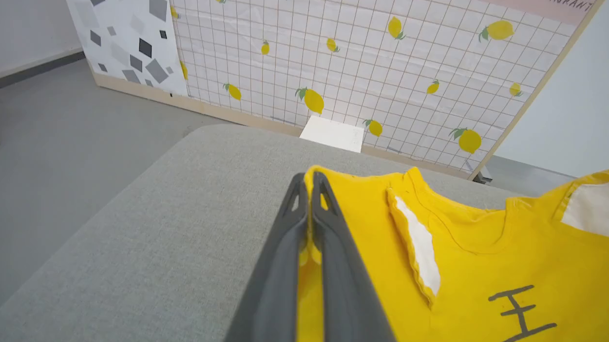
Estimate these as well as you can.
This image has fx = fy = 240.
pixel (174,23) depth from viewpoint - 83.6 cm.
pixel (461,151) camera range - 87.9 cm.
depth reading for pixel (521,82) - 69.0 cm.
distance pixel (264,9) to pixel (198,34) - 28.3 cm.
